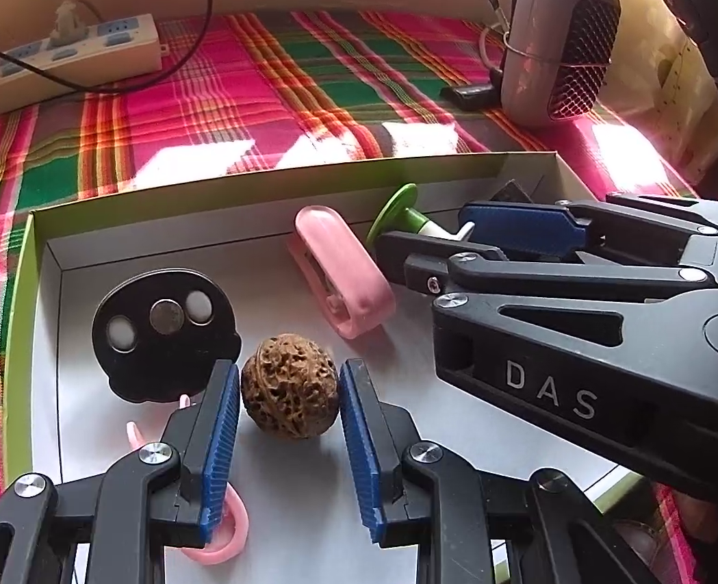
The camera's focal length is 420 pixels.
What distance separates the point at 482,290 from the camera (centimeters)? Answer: 9.7 cm
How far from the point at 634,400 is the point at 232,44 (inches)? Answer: 13.7 in
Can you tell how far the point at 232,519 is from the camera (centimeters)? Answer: 9.6 cm
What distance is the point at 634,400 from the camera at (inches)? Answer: 2.1 in
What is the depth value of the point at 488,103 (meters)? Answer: 0.288 m
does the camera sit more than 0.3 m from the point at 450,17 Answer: yes
